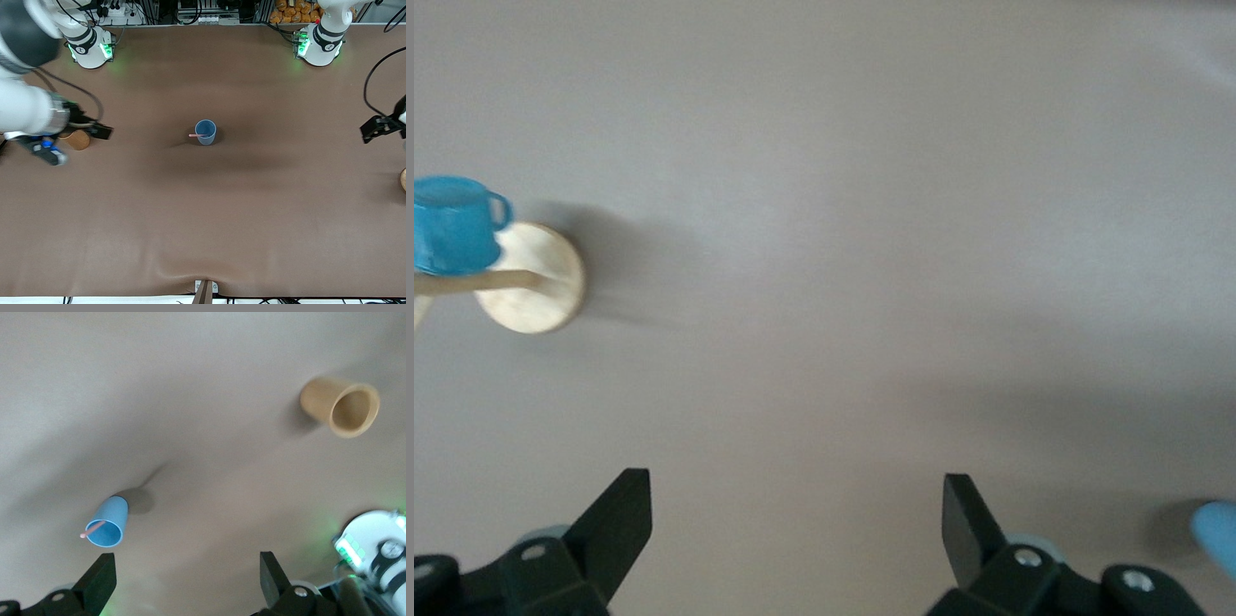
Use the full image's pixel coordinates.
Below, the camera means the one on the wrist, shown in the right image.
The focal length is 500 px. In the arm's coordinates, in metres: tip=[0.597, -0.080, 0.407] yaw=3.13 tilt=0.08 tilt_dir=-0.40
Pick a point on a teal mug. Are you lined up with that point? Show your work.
Teal mug: pixel (453, 220)
Going straight down, the gripper lands at: (847, 346)
Offset right in the picture ≈ -0.332 m
Offset up in the picture ≈ 0.134 m
Picture right, in the arm's axes = (cos(yaw), sin(yaw)) = (cos(3.13), sin(3.13)) = (-1.000, 0.012)
Picture up, in the arm's axes = (-sin(yaw), cos(yaw)) = (-0.012, -1.000)
Move = offset right · picture right + offset up · picture up = -0.332 · (-1.000, 0.012) + 0.134 · (-0.012, -1.000) = (0.330, -0.138) m
Target = tip + move = (0.597, -0.080) + (0.330, -0.138) = (0.927, -0.218) m
Distance to move = √(0.330² + (-0.138)²) = 0.358 m
Lined up (within 0.02 m)? 0.358 ≥ 0.02, so no
